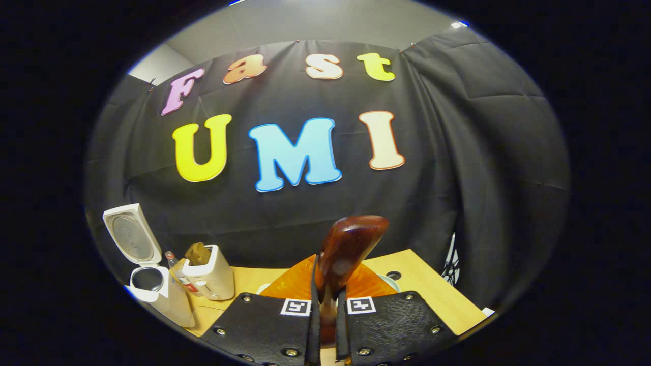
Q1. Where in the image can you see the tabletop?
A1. <432, 290>

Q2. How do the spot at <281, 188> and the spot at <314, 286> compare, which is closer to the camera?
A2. The spot at <314, 286>

